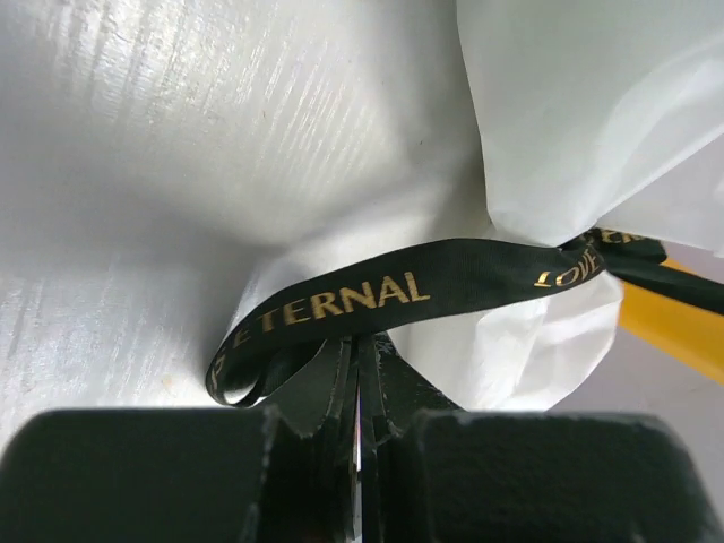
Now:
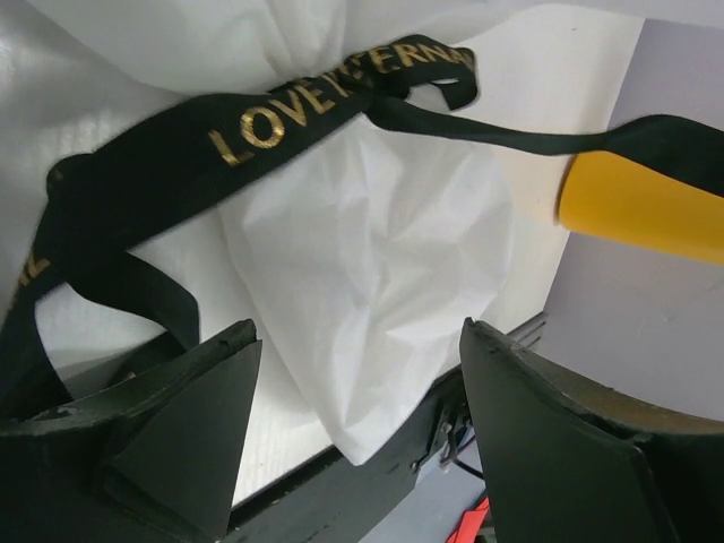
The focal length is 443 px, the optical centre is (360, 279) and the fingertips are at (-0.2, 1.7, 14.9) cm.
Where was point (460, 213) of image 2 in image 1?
[576, 328]
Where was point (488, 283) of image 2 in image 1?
[566, 381]
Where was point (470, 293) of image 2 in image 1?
[552, 385]
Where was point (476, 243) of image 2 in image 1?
[573, 350]
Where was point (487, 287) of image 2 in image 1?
[564, 384]
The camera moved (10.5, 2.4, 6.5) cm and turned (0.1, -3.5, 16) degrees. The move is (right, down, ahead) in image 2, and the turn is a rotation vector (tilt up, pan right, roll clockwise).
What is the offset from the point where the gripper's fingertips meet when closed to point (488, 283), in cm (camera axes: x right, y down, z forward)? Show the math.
In image 1: (566, 381)
Lens distortion: small
Without the rotation = (566, 381) rotated by (-0.1, 3.5, -16) degrees = (621, 319)
Parallax in x = 621 − 488 = 133 px
Pixels from centre = 621 − 360 = 261 px
Depth = (focal length × move right − pixels from centre × move ahead) ÷ parallax = (443 × 10.5 − 261 × 6.5) ÷ 133 = (4651.5 − 1696.5) ÷ 133 = 2955 ÷ 133 = 22.2 cm
Right of the camera = (x − centre x) × depth ÷ focal length = (488 − 360) × 22.2 ÷ 443 = 6.4 cm
Down from the camera = (y − centre y) × depth ÷ focal length = (283 − 279) × 22.2 ÷ 443 = 0.2 cm
Offset = (right, down, depth) − fingertips = (6.4, 0.2, 22.2) − (-0.2, 1.7, 14.9) = (6.6, -1.5, 7.3) cm
Would the fingertips close on that exact spot? no
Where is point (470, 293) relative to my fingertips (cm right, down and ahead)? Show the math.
In image 1: (552, 385)
Lens distortion: small
Without the rotation = (552, 385) rotated by (-0.1, 3.5, -16) degrees = (608, 326)
Parallax in x = 608 − 470 = 138 px
Pixels from centre = 608 − 360 = 248 px
Depth = (focal length × move right − pixels from centre × move ahead) ÷ parallax = (443 × 10.5 − 248 × 6.5) ÷ 138 = (4651.5 − 1612) ÷ 138 = 3039.5 ÷ 138 = 22.0 cm
Right of the camera = (x − centre x) × depth ÷ focal length = (470 − 360) × 22.0 ÷ 443 = 5.5 cm
Down from the camera = (y − centre y) × depth ÷ focal length = (293 − 279) × 22.0 ÷ 443 = 0.7 cm
Offset = (right, down, depth) − fingertips = (5.5, 0.7, 22.0) − (-0.2, 1.7, 14.9) = (5.7, -1.0, 7.1) cm
Would the fingertips close on that exact spot? no
